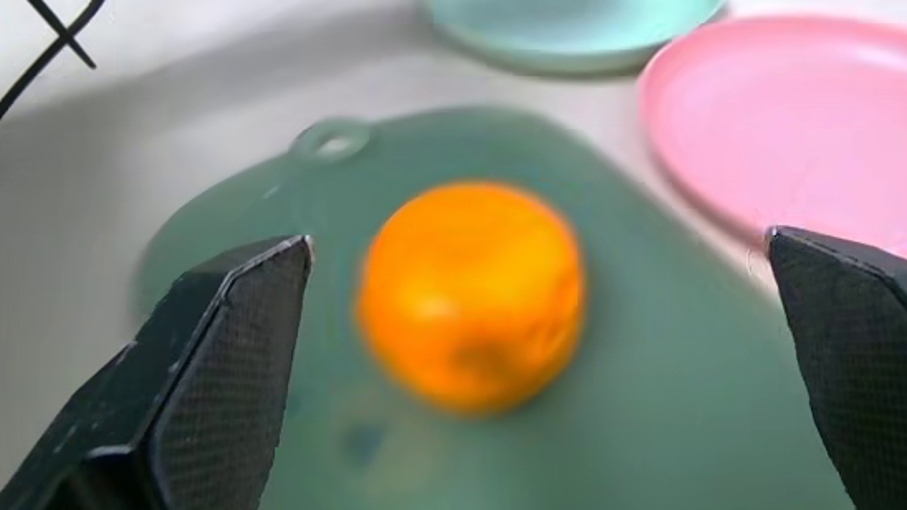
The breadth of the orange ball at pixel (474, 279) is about 6.6cm.
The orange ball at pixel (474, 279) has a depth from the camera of 18.1cm.
